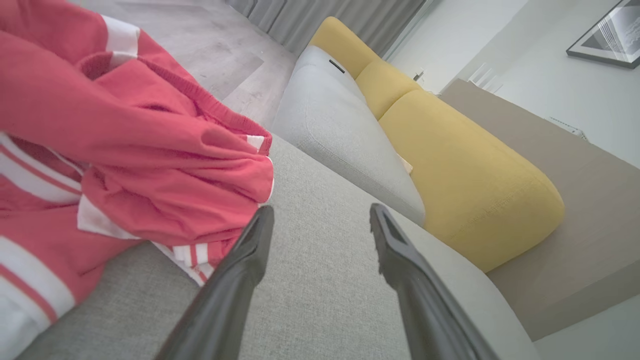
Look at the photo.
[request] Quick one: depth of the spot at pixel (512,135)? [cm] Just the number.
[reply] 116.7
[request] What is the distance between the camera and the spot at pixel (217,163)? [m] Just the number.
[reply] 0.163
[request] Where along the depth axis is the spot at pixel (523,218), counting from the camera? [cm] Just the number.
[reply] 76.1
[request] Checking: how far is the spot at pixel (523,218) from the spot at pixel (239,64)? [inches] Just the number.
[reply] 73.9
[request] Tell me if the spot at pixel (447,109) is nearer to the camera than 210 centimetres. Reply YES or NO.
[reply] YES.
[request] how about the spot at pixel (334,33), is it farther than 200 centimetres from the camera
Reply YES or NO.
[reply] YES.
